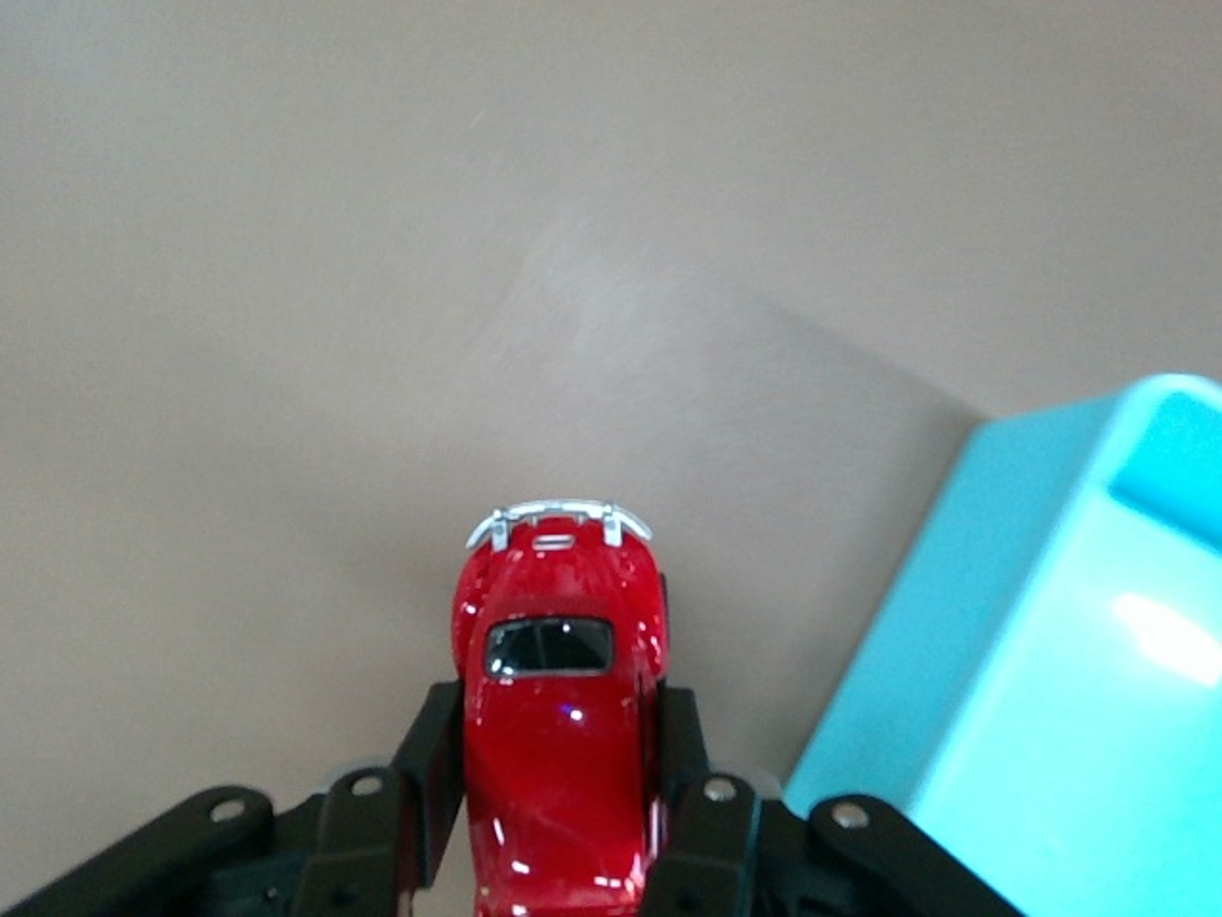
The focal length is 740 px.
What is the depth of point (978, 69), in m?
0.303
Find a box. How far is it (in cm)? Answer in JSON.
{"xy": [1070, 648], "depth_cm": 31.0}
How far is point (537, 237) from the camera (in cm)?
30.0
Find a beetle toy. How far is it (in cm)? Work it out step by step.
Position in the image: (562, 719)
Edges: (463, 709), (655, 709)
Size in the image = 655 - 463 = 192 px
True size ~ 3.6 cm
Distance = focal length * true size / size in the image = 740 * 3.6 / 192 = 13.9 cm
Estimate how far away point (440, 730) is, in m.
0.137
